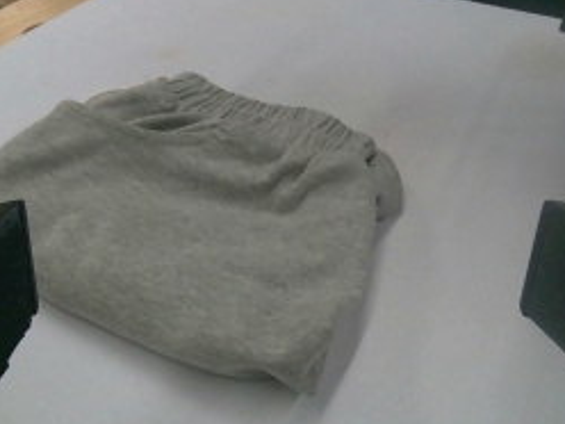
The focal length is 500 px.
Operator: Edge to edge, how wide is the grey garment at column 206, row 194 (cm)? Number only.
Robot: 20.5
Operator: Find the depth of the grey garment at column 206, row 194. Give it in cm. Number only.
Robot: 28.6
